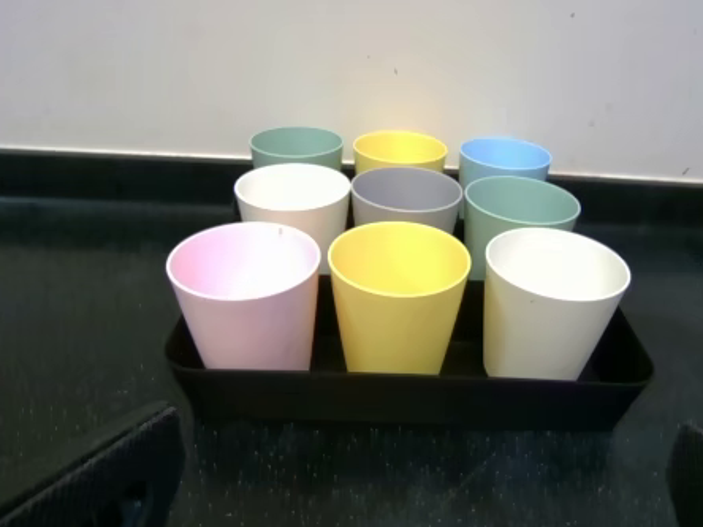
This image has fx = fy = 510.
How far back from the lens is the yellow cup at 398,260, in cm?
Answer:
31.9 cm
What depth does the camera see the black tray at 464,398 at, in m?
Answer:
0.281 m
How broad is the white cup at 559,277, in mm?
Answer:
70 mm
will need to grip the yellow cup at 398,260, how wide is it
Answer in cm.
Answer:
6.6 cm
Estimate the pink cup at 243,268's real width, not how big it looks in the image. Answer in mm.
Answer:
67 mm
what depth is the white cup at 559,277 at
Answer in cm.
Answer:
31.9 cm
